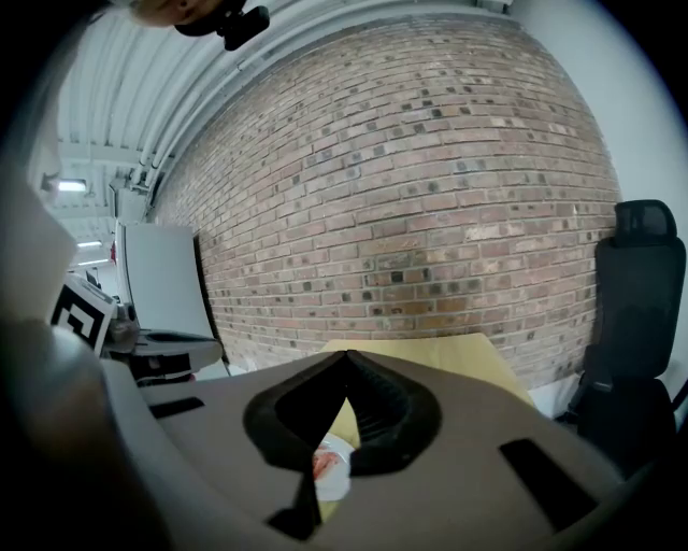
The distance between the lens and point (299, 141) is 24 inches.
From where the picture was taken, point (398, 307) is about 23 inches away.
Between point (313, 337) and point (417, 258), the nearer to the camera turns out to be point (417, 258).
